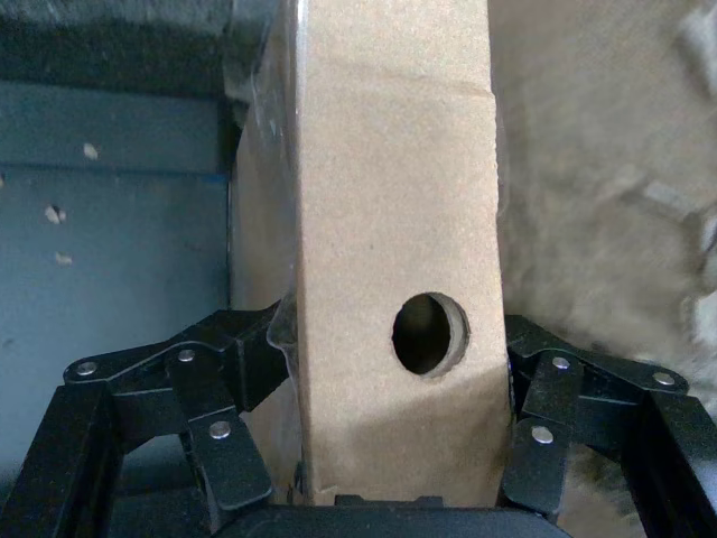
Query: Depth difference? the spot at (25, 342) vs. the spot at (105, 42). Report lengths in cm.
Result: 4.3
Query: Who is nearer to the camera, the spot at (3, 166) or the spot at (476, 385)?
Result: spot at (476, 385)
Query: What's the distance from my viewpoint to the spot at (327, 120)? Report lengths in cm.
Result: 11.0
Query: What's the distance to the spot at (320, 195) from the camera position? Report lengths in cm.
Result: 10.9
